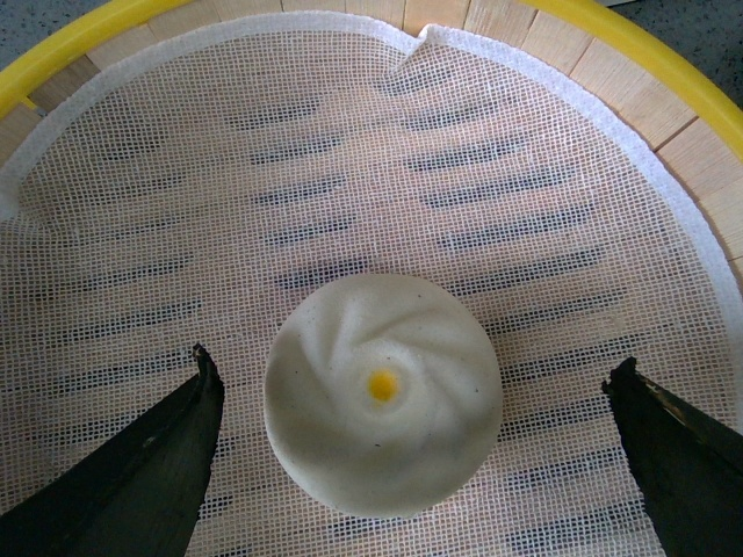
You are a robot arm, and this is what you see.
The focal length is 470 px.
**Question:** how much to move the arm left or right and up or down so it lines up with the yellow-rimmed wooden steamer basket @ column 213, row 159
Measure in millimetres. A rough figure will do. Answer in a sentence.
**Answer:** Jog 55 millimetres left and 34 millimetres up.

**Question:** Would a 40 millimetres advance of the TCP along its approach vector fall short of the yellow-rimmed wooden steamer basket?
**Answer:** yes

